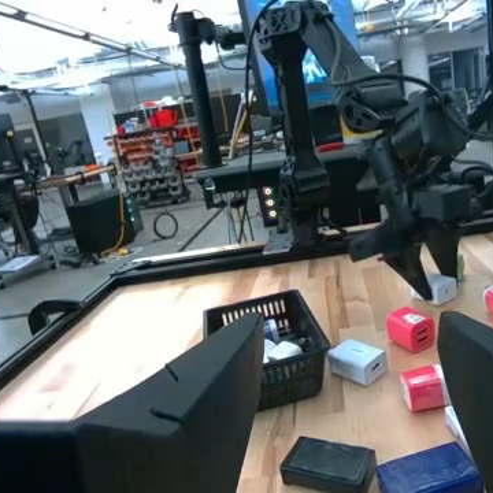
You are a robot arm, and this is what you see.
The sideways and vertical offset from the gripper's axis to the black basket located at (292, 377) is 3cm left and 18cm down.
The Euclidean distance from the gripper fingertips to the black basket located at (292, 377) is 30cm.
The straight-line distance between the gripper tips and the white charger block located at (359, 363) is 32cm.
